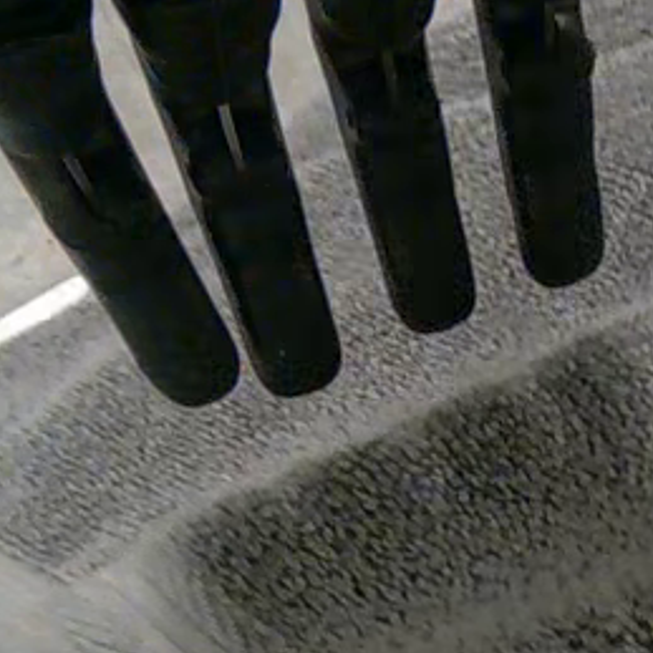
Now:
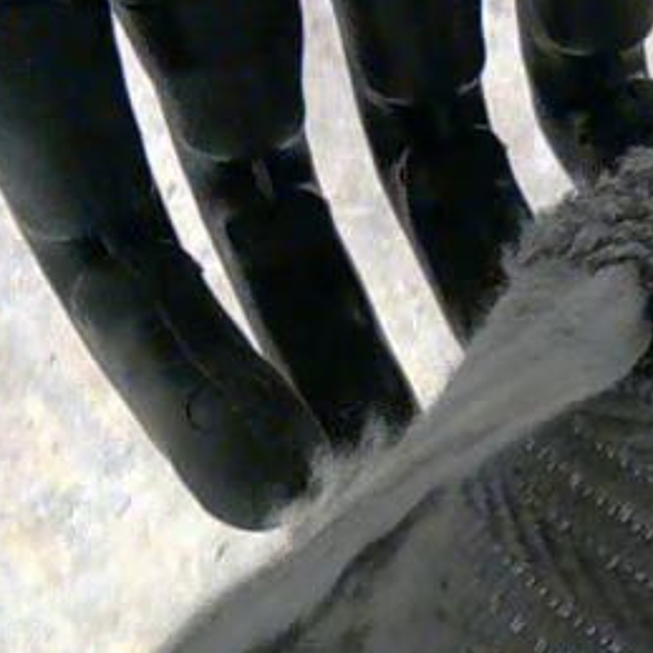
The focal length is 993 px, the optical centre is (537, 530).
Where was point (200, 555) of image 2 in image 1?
out of view
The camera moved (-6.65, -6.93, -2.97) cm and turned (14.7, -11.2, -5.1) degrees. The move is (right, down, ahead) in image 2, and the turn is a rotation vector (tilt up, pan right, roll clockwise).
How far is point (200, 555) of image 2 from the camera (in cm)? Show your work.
Same point in image 1: out of view, so can't triangulate
Estimated depth: about 64.4 cm
